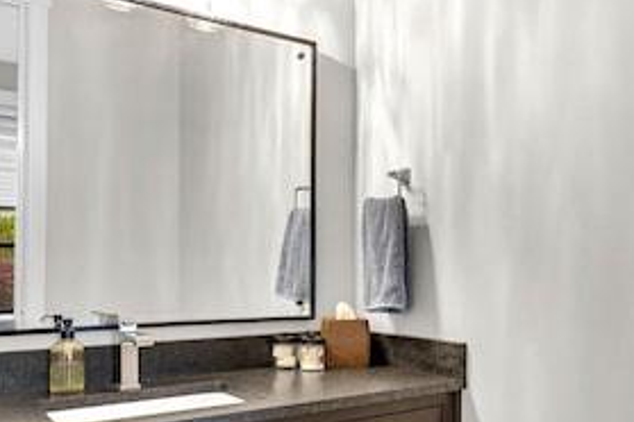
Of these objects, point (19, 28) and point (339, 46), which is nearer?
point (19, 28)

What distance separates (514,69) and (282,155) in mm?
875

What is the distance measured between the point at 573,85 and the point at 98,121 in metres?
1.33

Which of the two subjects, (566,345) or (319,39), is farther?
(319,39)

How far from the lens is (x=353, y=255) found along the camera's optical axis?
252 centimetres

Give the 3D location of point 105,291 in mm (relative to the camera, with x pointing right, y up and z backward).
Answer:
(-592, -240, -2064)

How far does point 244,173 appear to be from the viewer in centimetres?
234

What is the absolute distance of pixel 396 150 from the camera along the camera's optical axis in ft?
7.62

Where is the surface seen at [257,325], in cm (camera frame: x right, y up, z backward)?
(-19, -39, -232)

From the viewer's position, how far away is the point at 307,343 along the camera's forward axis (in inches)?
86.8

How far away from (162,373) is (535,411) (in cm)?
111

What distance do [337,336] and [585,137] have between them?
104 centimetres

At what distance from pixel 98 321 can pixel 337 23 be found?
132cm

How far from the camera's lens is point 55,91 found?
2.06m

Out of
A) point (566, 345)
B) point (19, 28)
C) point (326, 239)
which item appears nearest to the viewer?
point (566, 345)

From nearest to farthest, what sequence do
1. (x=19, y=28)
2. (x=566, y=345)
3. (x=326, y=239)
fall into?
(x=566, y=345) → (x=19, y=28) → (x=326, y=239)

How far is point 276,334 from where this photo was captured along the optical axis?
2327mm

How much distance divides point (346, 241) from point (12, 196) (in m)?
1.07

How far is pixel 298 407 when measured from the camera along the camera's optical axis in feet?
5.54

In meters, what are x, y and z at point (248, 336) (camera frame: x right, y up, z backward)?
(-0.21, -0.42, -2.28)

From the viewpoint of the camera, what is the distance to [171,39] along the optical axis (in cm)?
224

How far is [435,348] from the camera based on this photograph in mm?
2085
